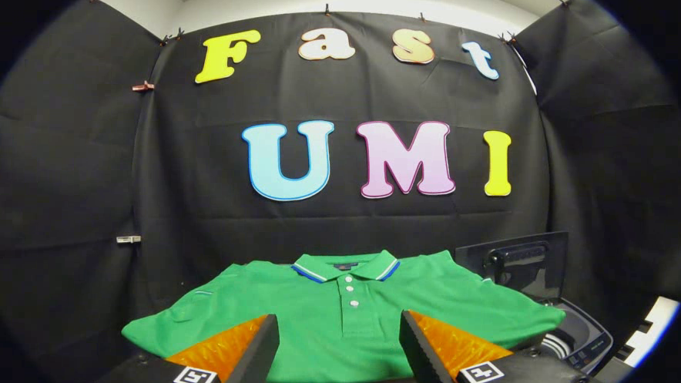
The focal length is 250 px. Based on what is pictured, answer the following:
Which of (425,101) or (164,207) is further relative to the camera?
(425,101)

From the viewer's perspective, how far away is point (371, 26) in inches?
34.87

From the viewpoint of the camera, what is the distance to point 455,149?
884 mm

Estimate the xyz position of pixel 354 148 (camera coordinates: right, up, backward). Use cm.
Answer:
(5.0, 17.3, -85.6)

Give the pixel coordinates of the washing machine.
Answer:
[579,340]

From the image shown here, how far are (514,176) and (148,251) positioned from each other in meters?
1.532

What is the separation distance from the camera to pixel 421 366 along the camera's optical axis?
0.284 feet

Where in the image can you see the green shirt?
[340,309]

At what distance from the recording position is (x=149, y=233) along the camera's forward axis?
69.8cm

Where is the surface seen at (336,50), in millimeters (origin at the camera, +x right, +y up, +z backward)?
(-17, 670, -865)

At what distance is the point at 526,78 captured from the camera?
0.917 meters

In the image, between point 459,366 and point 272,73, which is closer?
point 459,366

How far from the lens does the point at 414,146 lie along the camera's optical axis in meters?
0.874

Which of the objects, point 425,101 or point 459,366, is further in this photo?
point 425,101

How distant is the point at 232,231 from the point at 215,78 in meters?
0.698

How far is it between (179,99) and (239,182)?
20.42 inches

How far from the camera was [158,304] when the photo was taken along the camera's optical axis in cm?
65.6

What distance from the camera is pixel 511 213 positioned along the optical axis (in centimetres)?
88.7

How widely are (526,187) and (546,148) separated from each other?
0.307 metres
